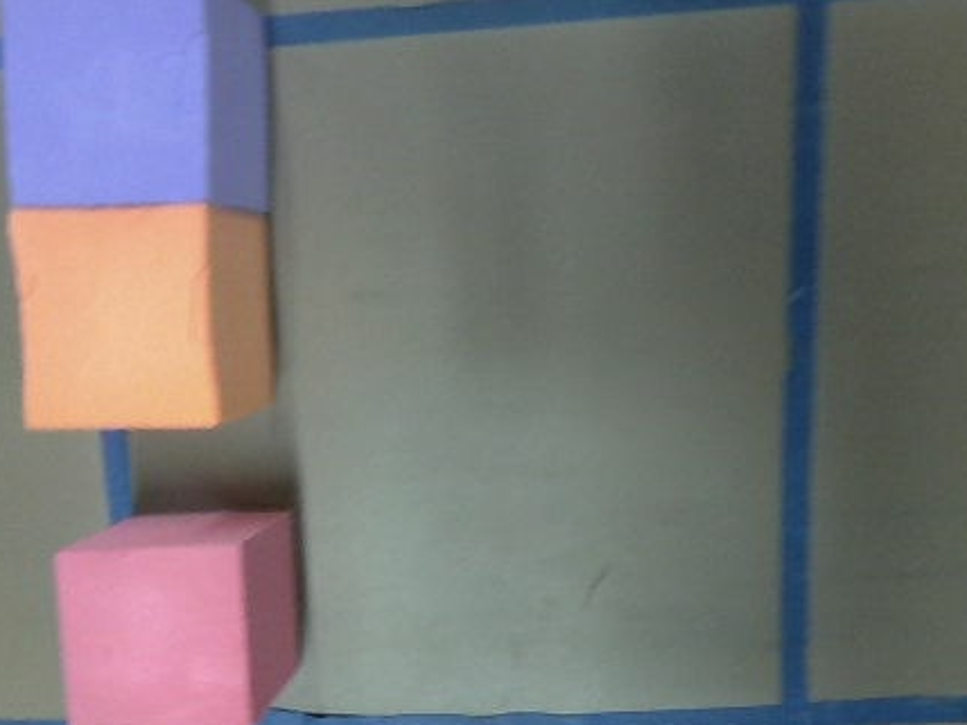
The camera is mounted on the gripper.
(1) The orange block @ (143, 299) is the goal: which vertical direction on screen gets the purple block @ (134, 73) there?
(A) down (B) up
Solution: (A) down
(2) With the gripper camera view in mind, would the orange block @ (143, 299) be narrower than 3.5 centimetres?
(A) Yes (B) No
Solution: (B) No
